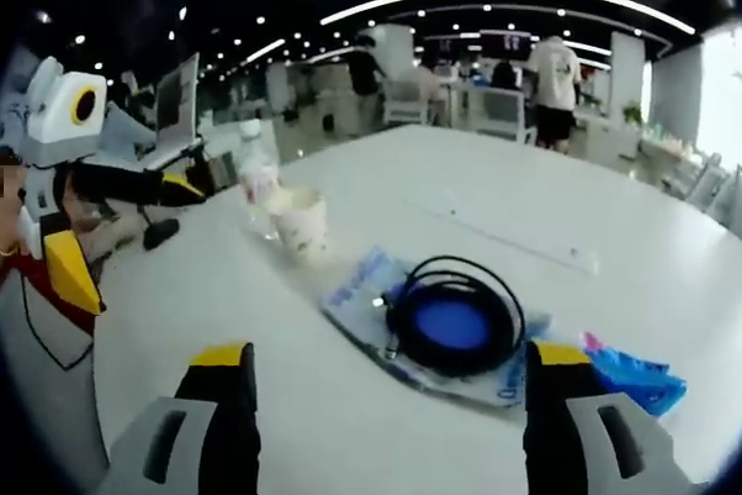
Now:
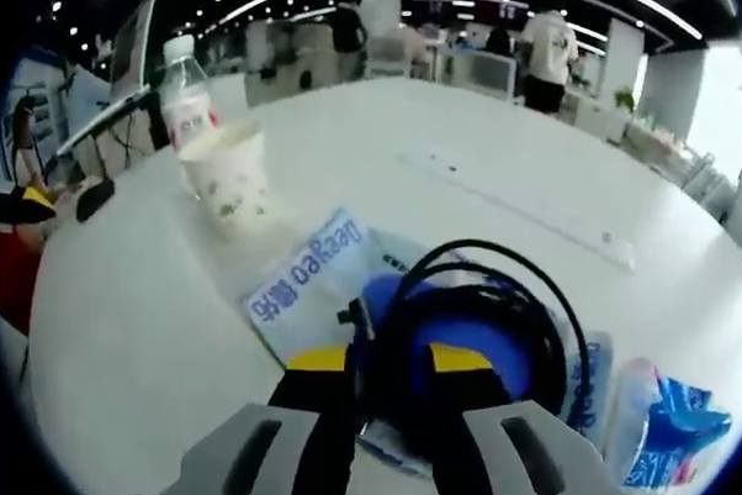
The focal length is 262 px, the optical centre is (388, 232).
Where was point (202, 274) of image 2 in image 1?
[285, 287]
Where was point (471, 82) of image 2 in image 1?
[485, 117]
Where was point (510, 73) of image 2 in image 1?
[520, 106]
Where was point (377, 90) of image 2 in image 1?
[399, 140]
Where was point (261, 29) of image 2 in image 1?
[281, 71]
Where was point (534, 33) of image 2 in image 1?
[538, 63]
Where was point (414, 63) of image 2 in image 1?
[430, 102]
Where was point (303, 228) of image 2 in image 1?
[354, 257]
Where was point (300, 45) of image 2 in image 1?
[319, 87]
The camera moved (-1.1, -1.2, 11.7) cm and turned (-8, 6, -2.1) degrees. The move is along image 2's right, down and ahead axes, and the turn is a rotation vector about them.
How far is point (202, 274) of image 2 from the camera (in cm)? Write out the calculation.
In image 1: (285, 287)
Lens distortion: too large to triangulate
Depth ≈ 16.2 cm
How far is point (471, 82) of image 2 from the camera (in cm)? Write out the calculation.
In image 1: (485, 117)
Lens distortion: too large to triangulate
Depth ≈ 186.6 cm
